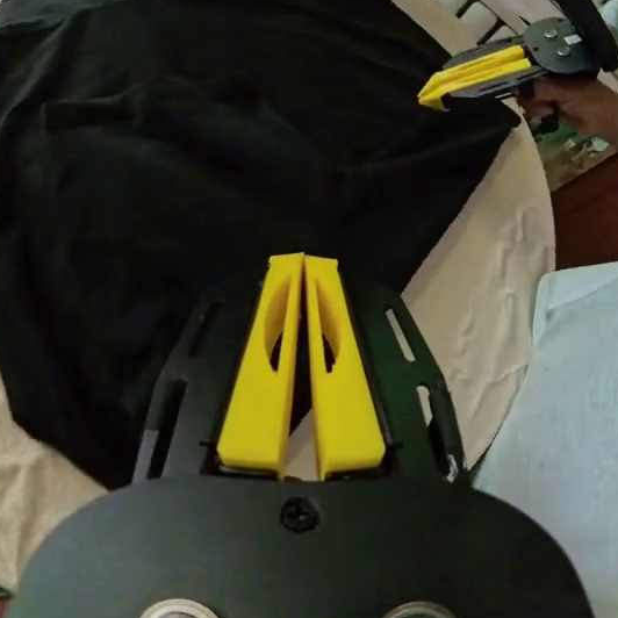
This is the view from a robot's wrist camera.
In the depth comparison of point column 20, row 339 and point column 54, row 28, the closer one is point column 20, row 339.
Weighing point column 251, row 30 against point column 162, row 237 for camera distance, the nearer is point column 162, row 237.
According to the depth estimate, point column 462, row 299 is 282mm from the camera.
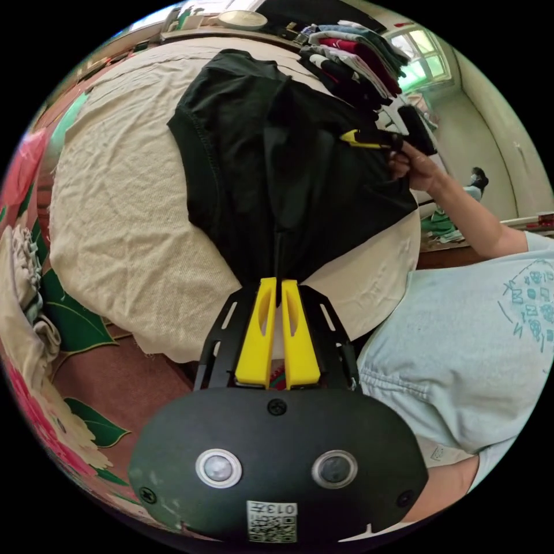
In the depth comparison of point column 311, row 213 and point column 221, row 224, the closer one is point column 221, row 224.
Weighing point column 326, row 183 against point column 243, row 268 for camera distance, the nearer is point column 243, row 268.
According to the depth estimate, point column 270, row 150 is 161mm from the camera.
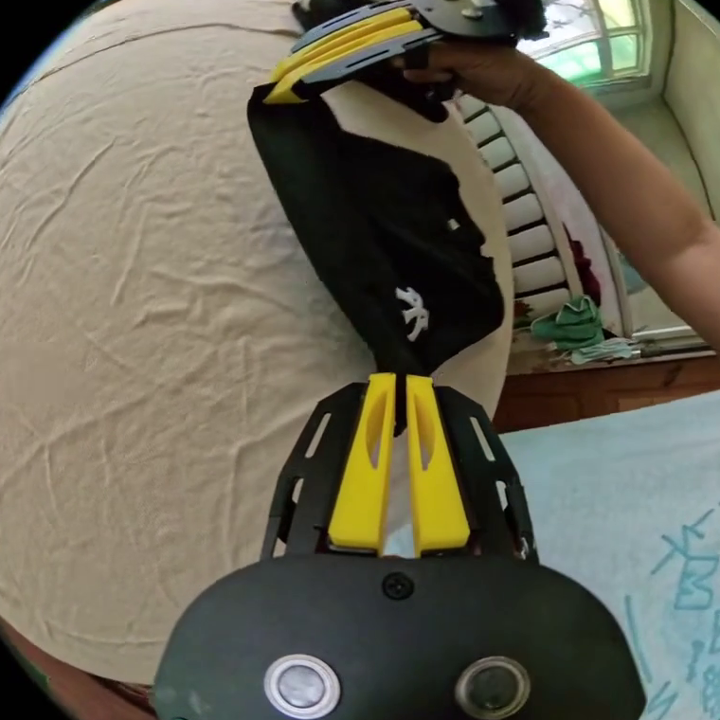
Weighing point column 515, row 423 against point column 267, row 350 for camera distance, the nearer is point column 267, row 350.
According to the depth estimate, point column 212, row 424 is 189mm from the camera.
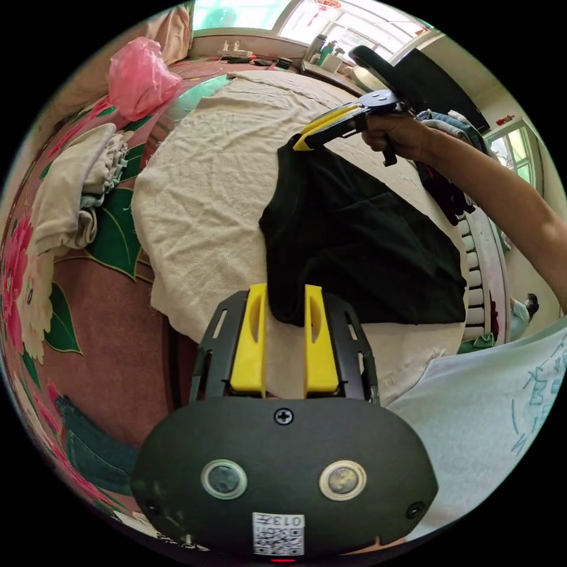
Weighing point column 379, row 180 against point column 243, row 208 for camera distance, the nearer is point column 243, row 208.
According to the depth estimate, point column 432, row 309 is 266mm from the camera.
